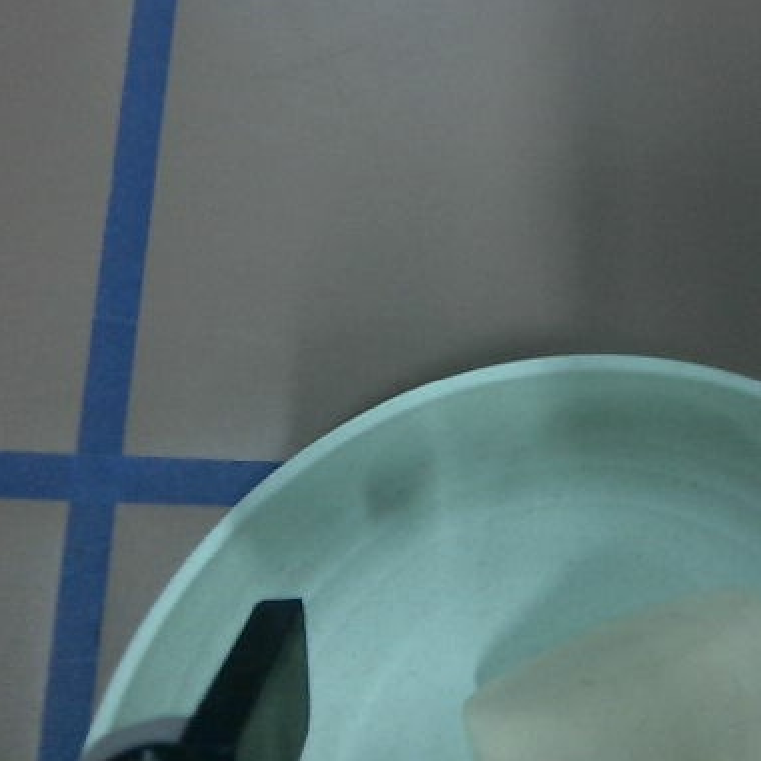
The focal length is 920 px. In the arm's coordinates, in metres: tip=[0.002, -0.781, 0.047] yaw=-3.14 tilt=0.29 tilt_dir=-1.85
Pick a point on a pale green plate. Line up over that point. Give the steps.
Pale green plate: at (512, 504)
Where the gripper would land: (557, 588)
Offset right in the image ≈ -0.010 m
Offset up in the image ≈ 0.017 m
Image right, in the arm's axes = (cos(yaw), sin(yaw)) = (cos(-3.14), sin(-3.14)) = (-1.000, -0.002)
Image up, in the arm's axes = (-sin(yaw), cos(yaw)) = (0.002, -1.000)
Move = offset right × image right + offset up × image up = -0.010 × (-1.000, -0.002) + 0.017 × (0.002, -1.000) = (0.010, -0.017) m
Goal = tip + move = (0.002, -0.781) + (0.010, -0.017) = (0.012, -0.798) m
Length of the move = √(0.010² + (-0.017)²) = 0.01972 m
Already lined up (within 0.02 m)? 0.01972 < 0.02, so yes
